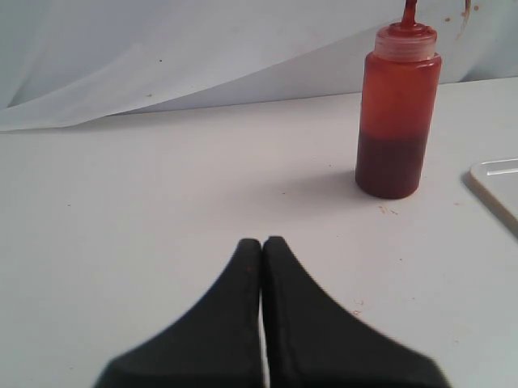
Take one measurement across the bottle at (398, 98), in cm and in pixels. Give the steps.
Actual span ≈ 7.2 cm
Opposite edges: (361, 92), (433, 105)
Span in the image = √((433 - 361)² + (105 - 92)²) = 73 px
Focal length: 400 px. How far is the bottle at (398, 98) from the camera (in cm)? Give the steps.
Distance from the camera = focal length × actual span / span in the image = 400 × 7.2 / 73 = 39.5 cm
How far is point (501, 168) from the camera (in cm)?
48.0
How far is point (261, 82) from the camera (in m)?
0.685
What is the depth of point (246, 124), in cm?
63.9
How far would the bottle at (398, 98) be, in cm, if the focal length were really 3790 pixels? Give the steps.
Distance from the camera = focal length × actual span / span in the image = 3790 × 7.2 / 73 = 373.8 cm
